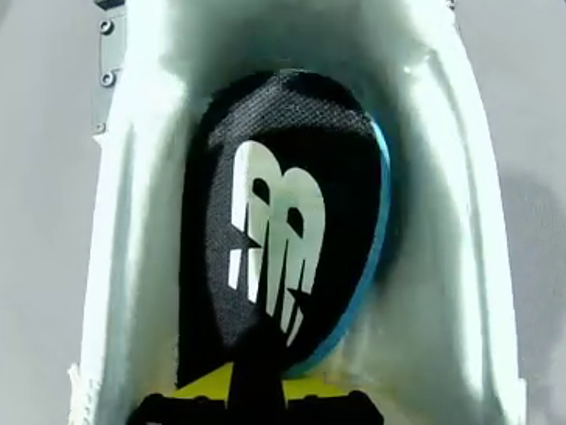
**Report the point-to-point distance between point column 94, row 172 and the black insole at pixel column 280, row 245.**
4.4 inches

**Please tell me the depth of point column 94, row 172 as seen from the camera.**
5.8 inches

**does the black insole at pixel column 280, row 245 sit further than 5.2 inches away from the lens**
No

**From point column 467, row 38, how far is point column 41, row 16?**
11.3 inches

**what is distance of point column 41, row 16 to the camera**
6.6 inches

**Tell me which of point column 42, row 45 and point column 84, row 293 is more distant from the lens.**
Point column 42, row 45

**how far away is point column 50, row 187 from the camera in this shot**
5.9 inches

